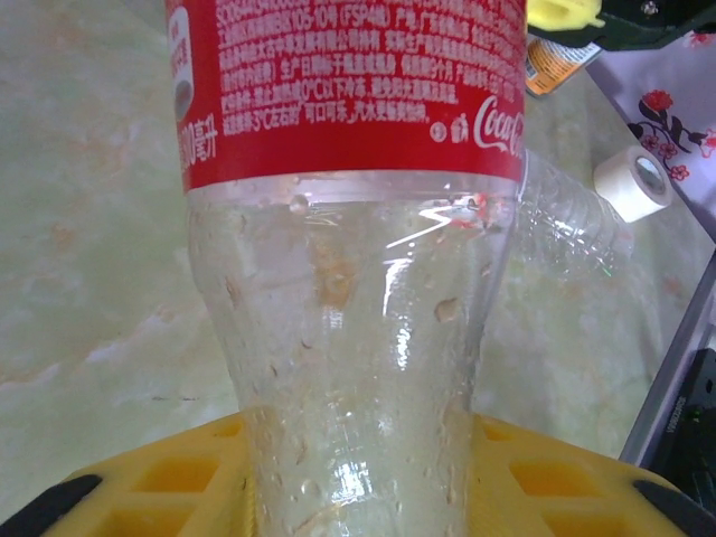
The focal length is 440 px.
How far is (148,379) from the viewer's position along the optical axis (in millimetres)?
196

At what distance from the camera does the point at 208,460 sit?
0.231 feet

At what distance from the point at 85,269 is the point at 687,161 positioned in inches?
25.46

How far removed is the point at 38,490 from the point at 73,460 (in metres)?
0.014

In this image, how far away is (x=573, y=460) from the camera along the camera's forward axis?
0.069 m

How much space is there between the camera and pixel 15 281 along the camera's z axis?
0.186m

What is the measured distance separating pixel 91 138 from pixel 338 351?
224mm

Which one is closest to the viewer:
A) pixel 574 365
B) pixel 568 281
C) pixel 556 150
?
pixel 574 365

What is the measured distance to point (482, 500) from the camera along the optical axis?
0.064m

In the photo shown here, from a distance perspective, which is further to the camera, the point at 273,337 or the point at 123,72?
the point at 123,72

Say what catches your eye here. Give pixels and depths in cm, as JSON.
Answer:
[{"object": "red label", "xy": [347, 90], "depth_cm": 5.5}]

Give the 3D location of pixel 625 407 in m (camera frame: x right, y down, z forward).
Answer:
(0.208, 0.109, 0.339)

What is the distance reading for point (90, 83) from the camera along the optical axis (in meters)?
0.232

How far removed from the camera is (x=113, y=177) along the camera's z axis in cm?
22.1

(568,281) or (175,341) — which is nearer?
(175,341)

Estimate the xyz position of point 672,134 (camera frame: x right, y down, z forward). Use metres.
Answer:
(0.388, -0.164, 0.537)

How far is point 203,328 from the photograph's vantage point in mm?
215
